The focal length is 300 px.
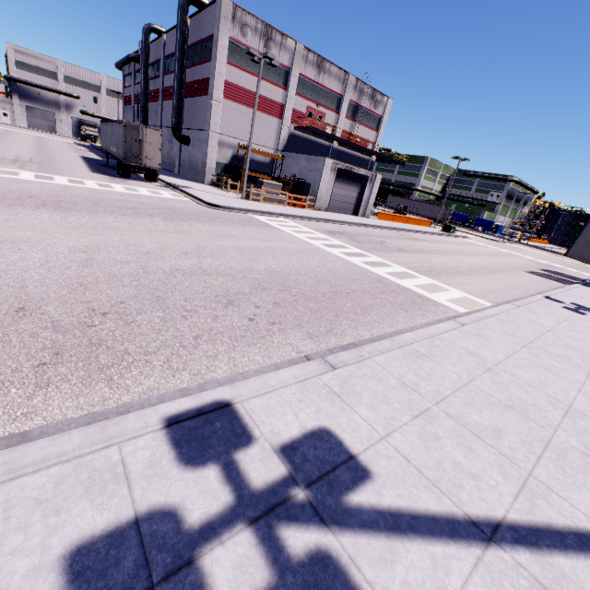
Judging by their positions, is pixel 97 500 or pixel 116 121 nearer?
pixel 97 500

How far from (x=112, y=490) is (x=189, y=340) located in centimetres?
277

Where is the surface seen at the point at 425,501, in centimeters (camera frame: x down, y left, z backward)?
(206, -130, -295)

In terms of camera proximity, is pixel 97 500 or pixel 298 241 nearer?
pixel 97 500

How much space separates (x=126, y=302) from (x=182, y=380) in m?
2.58

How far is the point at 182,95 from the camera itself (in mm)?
29906

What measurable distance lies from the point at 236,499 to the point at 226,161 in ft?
106

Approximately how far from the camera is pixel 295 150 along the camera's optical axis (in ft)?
113

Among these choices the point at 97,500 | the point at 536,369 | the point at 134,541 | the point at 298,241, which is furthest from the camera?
the point at 298,241

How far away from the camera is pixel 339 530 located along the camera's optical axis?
99.3 inches

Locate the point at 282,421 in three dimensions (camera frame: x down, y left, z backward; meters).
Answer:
(1.50, 0.15, -3.50)

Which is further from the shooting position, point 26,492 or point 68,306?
point 68,306

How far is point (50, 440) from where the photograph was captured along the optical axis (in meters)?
2.68

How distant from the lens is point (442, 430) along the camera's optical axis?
3.96 meters

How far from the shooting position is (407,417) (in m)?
4.04

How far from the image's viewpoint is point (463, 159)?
1662 inches

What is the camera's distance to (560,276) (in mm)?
25234

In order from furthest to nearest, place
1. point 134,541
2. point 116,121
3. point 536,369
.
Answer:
point 116,121, point 536,369, point 134,541

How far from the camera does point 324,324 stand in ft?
22.2

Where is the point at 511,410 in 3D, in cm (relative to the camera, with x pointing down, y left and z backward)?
(185, -346, -471)

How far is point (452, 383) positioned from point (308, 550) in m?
3.84

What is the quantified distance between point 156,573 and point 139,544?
0.24 metres

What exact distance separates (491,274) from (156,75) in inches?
1850
